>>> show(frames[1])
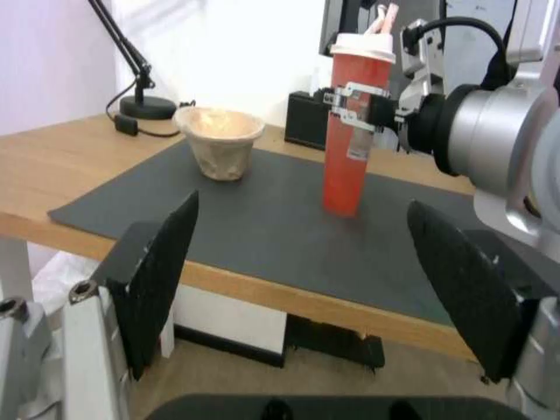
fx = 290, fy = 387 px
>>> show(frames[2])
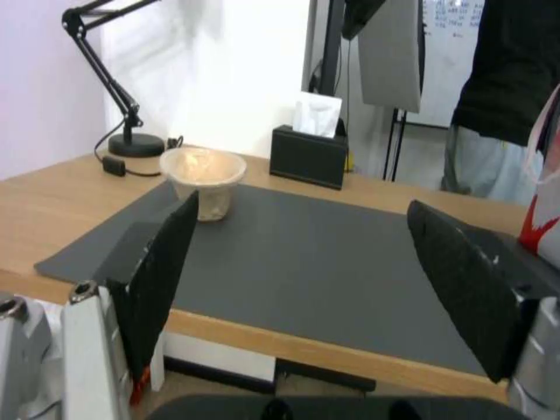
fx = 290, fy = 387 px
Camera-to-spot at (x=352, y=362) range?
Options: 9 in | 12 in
12 in
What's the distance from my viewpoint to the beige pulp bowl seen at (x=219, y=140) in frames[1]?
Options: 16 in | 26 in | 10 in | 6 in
16 in
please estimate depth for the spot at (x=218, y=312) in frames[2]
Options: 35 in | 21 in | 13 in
13 in
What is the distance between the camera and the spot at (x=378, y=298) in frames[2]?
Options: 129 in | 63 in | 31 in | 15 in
15 in
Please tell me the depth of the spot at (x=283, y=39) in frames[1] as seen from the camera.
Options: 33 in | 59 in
33 in
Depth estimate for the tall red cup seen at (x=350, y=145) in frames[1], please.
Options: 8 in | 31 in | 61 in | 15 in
15 in
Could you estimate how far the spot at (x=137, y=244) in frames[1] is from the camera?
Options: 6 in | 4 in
4 in
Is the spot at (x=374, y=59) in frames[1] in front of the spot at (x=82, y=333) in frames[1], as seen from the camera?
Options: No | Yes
No
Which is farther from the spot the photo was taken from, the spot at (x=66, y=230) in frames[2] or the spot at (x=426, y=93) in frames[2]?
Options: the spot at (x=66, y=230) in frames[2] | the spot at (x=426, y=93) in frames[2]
the spot at (x=426, y=93) in frames[2]
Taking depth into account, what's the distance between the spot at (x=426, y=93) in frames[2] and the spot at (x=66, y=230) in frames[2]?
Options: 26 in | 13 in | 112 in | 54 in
112 in
